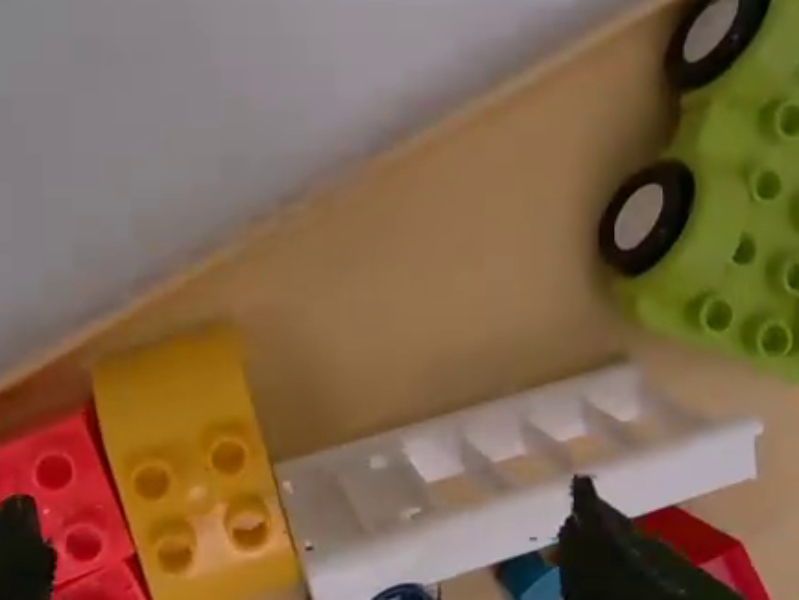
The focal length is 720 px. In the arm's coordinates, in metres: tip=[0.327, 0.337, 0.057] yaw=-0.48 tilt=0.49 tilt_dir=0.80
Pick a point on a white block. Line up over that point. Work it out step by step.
White block: pixel (371, 516)
Spot straight below the gripper: (257, 444)
Error right in the picture ≈ 0.022 m
Error up in the picture ≈ -0.014 m
Picture right, in the arm's axes = (cos(yaw), sin(yaw)) = (cos(-0.48), sin(-0.48)) = (0.887, -0.462)
Picture up, in the arm's axes = (-sin(yaw), cos(yaw)) = (0.462, 0.887)
Move = error right × picture right + error up × picture up = 0.022 × (0.887, -0.462) + (-0.014) × (0.462, 0.887) = (0.013, -0.023) m
Goal = tip + move = (0.327, 0.337) + (0.013, -0.023) = (0.340, 0.314) m
Length of the move = √(0.013² + (-0.023)²) = 0.026 m
Already lined up (within 0.02 m)? 0.026 ≥ 0.02, so no
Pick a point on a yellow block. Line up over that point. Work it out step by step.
Yellow block: pixel (181, 438)
Spot straight below the gripper: (257, 444)
Error right in the picture ≈ -0.017 m
Error up in the picture ≈ 0.002 m
Picture right, in the arm's axes = (cos(yaw), sin(yaw)) = (cos(-0.48), sin(-0.48)) = (0.887, -0.462)
Picture up, in the arm's axes = (-sin(yaw), cos(yaw)) = (0.462, 0.887)
Move = error right × picture right + error up × picture up = -0.017 × (0.887, -0.462) + 0.002 × (0.462, 0.887) = (-0.014, 0.010) m
Goal = tip + move = (0.327, 0.337) + (-0.014, 0.010) = (0.313, 0.347) m
Length of the move = √((-0.014)² + 0.010²) = 0.017 m
Already lined up (within 0.02 m)? 0.017 < 0.02, so yes
